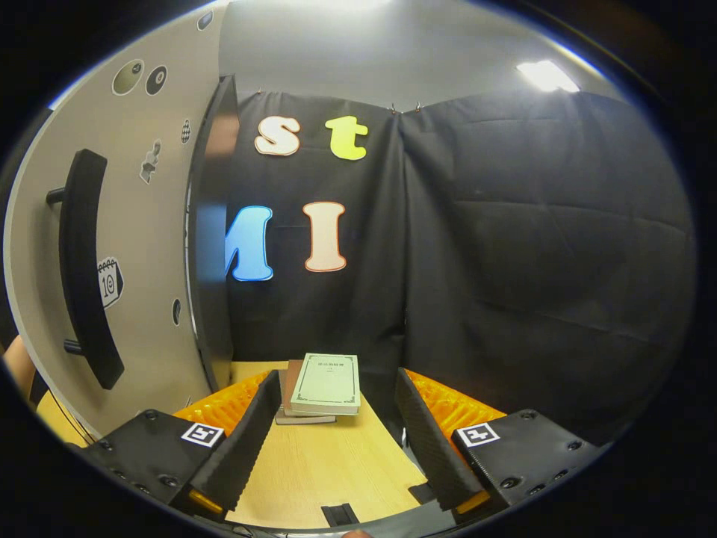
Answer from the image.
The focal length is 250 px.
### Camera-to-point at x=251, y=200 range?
712 mm, roughly.

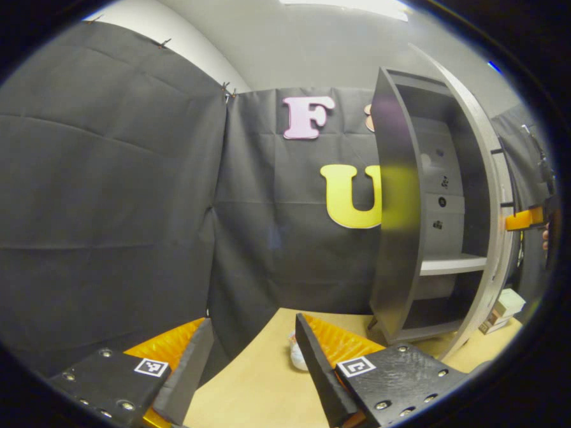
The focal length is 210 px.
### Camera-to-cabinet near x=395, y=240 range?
528 mm, roughly.

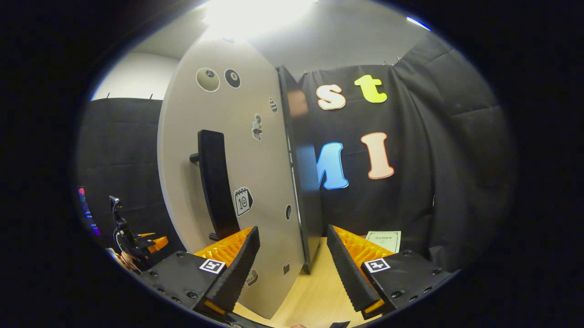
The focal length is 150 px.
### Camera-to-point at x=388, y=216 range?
607 mm, roughly.

